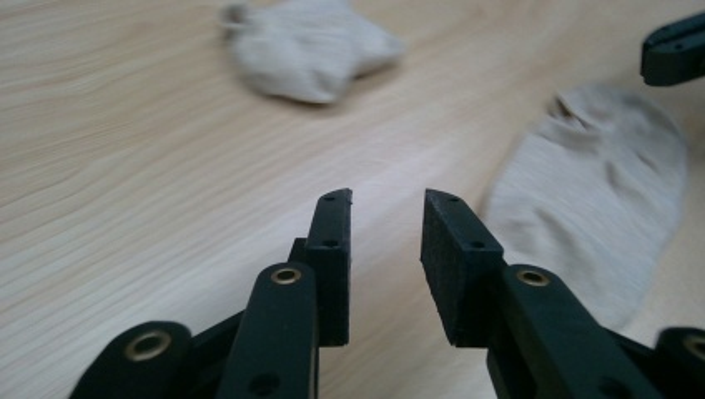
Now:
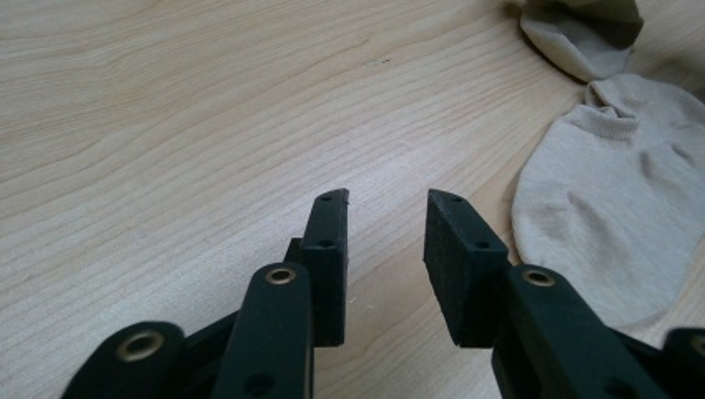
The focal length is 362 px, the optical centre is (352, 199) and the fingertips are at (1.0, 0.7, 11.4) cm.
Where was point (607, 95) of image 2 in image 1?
[573, 107]
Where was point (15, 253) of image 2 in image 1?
[10, 276]
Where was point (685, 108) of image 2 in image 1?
[650, 116]
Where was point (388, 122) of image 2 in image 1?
[363, 140]
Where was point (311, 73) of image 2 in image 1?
[291, 94]
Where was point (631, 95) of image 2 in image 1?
[596, 106]
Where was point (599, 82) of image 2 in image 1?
[565, 94]
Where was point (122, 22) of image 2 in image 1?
[107, 50]
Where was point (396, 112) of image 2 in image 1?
[372, 129]
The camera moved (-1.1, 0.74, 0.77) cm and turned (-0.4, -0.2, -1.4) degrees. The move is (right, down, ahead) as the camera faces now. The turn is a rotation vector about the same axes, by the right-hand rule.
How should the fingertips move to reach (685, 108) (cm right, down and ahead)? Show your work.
In image 1: (650, 116)
Lens distortion: small
Corrected for the turn = (650, 116) rotated by (0.4, 0.2, 1.4) degrees = (655, 120)
Disparity in x = 655 - 685 = -30 px
Pixels from centre = 655 - 352 = 303 px
Depth = (focal length * move right - pixels from centre * move ahead) / disparity = (362 * (-1.1) - 303 * 0.77) / (-30) = (-398.2 - 233.31) / (-30) = -631.51 / (-30) = 21.1 cm
Right of the camera ≈ 19.6 cm
Down from the camera ≈ -5.3 cm
From the fingertips = (right, down, depth) - fingertips = (19.6, -5.3, 21.1) - (1.0, 0.7, 11.4) = (18.6, -6.0, 9.7) cm
Would the fingertips close on that exact spot? no
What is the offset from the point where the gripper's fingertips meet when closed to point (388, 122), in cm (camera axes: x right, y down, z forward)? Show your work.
In image 1: (363, 140)
Lens distortion: small
Corrected for the turn = (363, 140) rotated by (0.4, 0.2, 1.4) degrees = (366, 138)
Disparity in x = 366 - 388 = -22 px
Pixels from centre = 366 - 352 = 14 px
Depth = (focal length * move right - pixels from centre * move ahead) / disparity = (362 * (-1.1) - 14 * 0.77) / (-22) = (-398.2 - 10.78) / (-22) = -408.98 / (-22) = 18.6 cm
Right of the camera = (x - centre x) * depth / focal length = (388 - 352) * 18.6 / 362 = 1.8 cm
Down from the camera = (y - centre y) * depth / focal length = (122 - 199) * 18.6 / 362 = -4.0 cm
From the fingertips = (right, down, depth) - fingertips = (1.8, -4.0, 18.6) - (1.0, 0.7, 11.4) = (0.8, -4.7, 7.2) cm
Would the fingertips close on that exact spot? no
